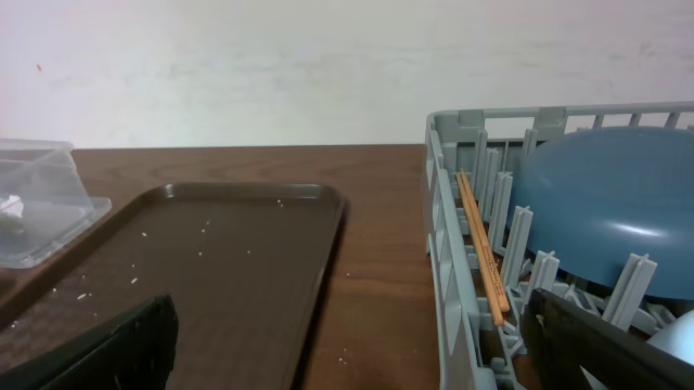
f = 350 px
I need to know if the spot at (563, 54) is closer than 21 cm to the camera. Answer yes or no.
No
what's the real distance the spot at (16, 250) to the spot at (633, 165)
About 64.0 cm
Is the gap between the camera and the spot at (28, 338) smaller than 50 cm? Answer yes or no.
Yes
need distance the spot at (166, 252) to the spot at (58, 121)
About 54.7 cm
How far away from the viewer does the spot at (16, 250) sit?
About 41.0 cm
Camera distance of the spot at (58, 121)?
About 71.7 cm
